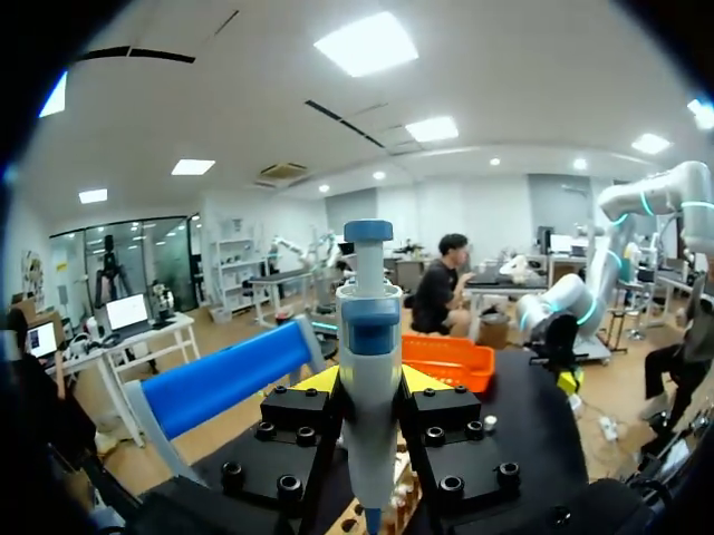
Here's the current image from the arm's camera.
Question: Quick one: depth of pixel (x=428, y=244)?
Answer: 530.1 centimetres

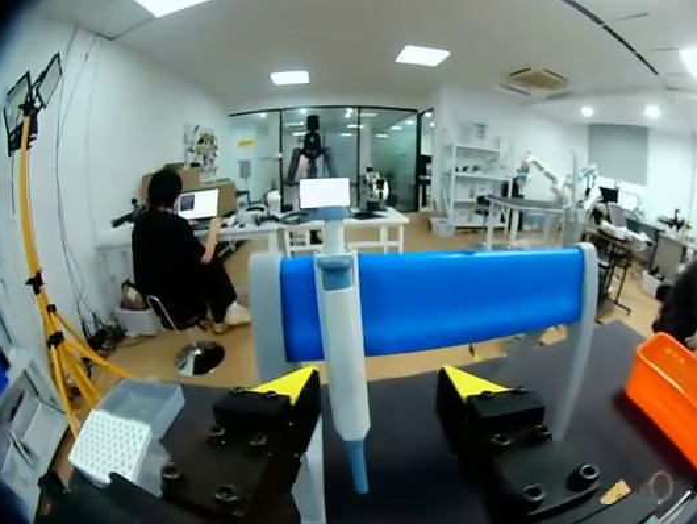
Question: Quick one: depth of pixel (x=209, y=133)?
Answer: 405.6 centimetres

